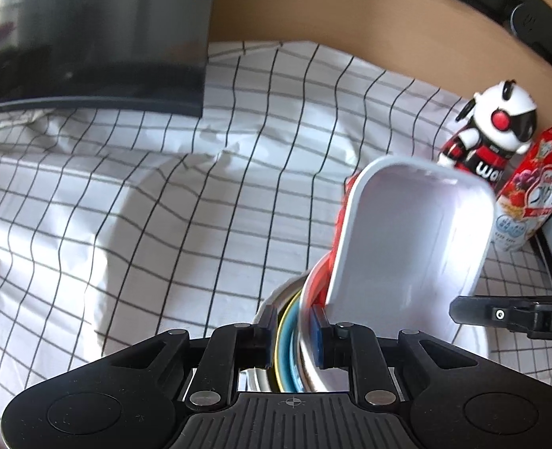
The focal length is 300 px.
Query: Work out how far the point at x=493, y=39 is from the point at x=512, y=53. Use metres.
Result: approx. 0.040 metres
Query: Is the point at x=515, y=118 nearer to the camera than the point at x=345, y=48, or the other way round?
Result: the point at x=515, y=118
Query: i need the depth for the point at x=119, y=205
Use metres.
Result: approx. 0.278 metres
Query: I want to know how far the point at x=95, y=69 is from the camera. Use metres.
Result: approx. 0.269 metres
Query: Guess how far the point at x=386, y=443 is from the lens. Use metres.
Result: approx. 0.043 metres
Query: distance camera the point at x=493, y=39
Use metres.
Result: approx. 0.271 metres
